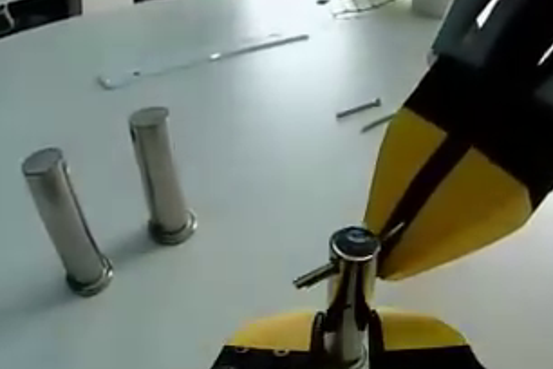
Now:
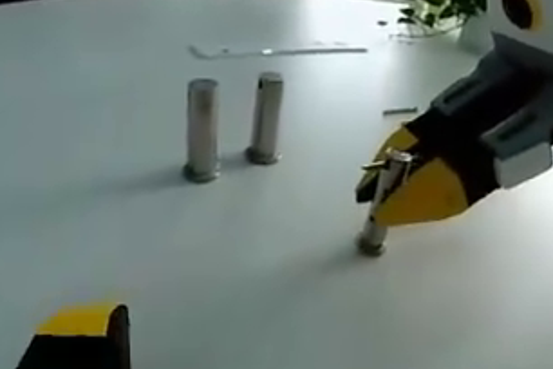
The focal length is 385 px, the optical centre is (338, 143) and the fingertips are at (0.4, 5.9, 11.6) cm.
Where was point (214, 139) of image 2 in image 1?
[80, 233]
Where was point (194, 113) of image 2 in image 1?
[44, 202]
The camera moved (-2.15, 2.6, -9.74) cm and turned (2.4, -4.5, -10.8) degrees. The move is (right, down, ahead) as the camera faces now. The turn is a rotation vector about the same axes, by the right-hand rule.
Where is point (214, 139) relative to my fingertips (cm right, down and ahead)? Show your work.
In image 1: (80, 233)
Lens distortion: too large to triangulate
Depth ≈ 23.7 cm
Right of the camera ≈ -7.9 cm
Down from the camera ≈ -0.3 cm
From the fingertips = (right, down, depth) − fingertips = (-7.9, -0.3, 23.7) − (0.4, 5.9, 11.6) = (-8.3, -6.2, 12.1) cm
If I closed now, would that point be between the fingertips? no
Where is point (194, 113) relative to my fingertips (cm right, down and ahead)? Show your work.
In image 1: (44, 202)
Lens distortion: too large to triangulate
Depth ≈ 22.1 cm
Right of the camera ≈ -8.7 cm
Down from the camera ≈ -1.9 cm
From the fingertips = (right, down, depth) − fingertips = (-8.7, -1.9, 22.1) − (0.4, 5.9, 11.6) = (-9.1, -7.8, 10.5) cm
If I closed now, would that point be between the fingertips? no
